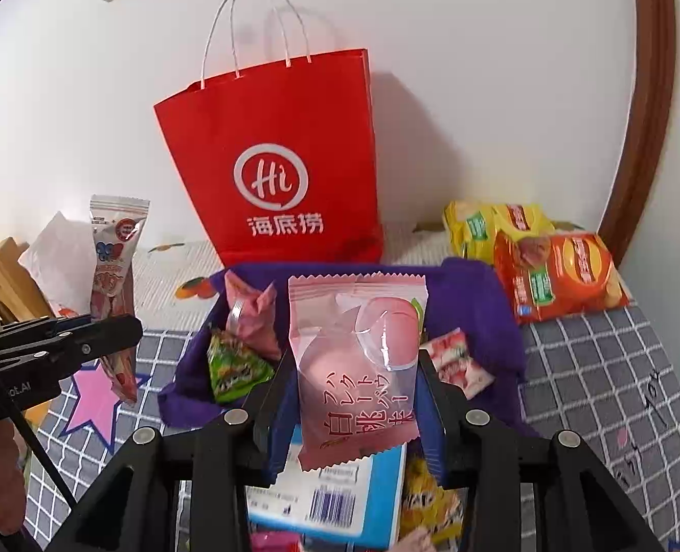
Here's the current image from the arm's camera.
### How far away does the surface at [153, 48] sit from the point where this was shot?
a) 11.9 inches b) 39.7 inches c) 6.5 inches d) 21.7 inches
a

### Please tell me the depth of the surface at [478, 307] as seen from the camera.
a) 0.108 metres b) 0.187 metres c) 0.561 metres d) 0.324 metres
d

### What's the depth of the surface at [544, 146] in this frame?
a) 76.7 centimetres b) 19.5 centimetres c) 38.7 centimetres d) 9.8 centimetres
c

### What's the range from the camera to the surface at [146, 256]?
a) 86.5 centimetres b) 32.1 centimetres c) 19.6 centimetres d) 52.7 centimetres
d

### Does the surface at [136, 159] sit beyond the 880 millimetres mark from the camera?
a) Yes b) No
b

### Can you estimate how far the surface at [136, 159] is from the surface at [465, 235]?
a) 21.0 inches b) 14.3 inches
a

